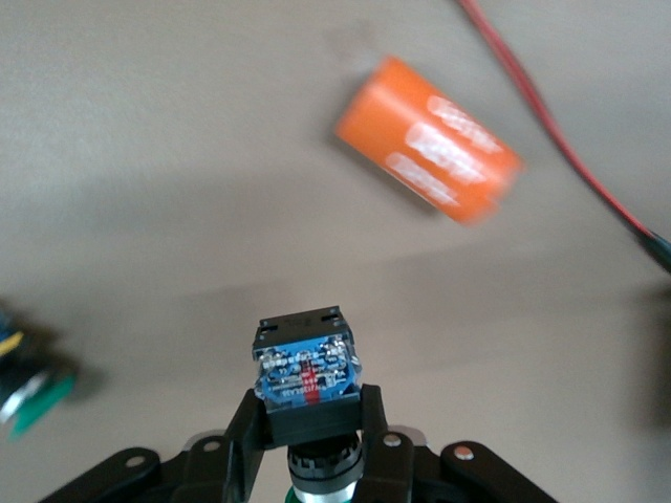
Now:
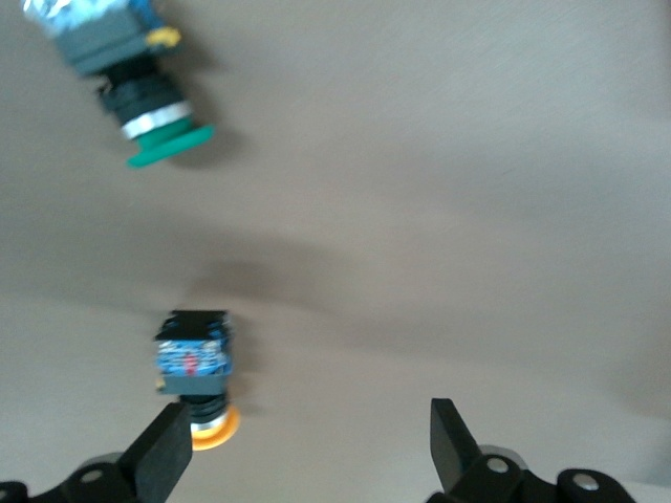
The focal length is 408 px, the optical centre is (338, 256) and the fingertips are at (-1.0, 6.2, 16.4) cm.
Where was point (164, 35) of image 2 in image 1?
[9, 342]
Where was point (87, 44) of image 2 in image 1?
out of view
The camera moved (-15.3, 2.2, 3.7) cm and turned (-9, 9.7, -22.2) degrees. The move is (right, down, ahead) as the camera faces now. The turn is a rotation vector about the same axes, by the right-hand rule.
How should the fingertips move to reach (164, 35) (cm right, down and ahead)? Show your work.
Match in image 1: (9, 342)
Lens distortion: small
Without the rotation = (9, 342) rotated by (9, -9.7, 22.2) degrees = (-122, 119)
Parallax in x = -122 − 164 = -286 px
Pixels from centre = -122 − 338 = -460 px
Depth = (focal length × move right − pixels from centre × move ahead) / parallax = (408 × (-15.3) − (-460) × 3.7) / (-286) = (-6242.4 − (-1702)) / (-286) = -4540.4 / (-286) = 15.9 cm
Right of the camera = (x − centre x) × depth / focal length = (164 − 338) × 15.9 / 408 = -6.8 cm
Down from the camera = (y − centre y) × depth / focal length = (35 − 256) × 15.9 / 408 = -8.6 cm
From the fingertips = (right, down, depth) − fingertips = (-6.8, -8.6, 15.9) − (-1.0, 6.2, 16.4) = (-5.8, -14.8, -0.5) cm
Between the fingers? no
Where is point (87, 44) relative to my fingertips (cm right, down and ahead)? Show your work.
Match in image 1: out of view, so can't triangulate
Depth by eye ≈ 15.0 cm
Right of the camera ≈ -9.4 cm
Down from the camera ≈ -7.9 cm
From the fingertips = (right, down, depth) − fingertips = (-9.4, -7.9, 15.0) − (-1.0, 6.2, 16.4) = (-8.4, -14.1, -1.4) cm
Between the fingers? no
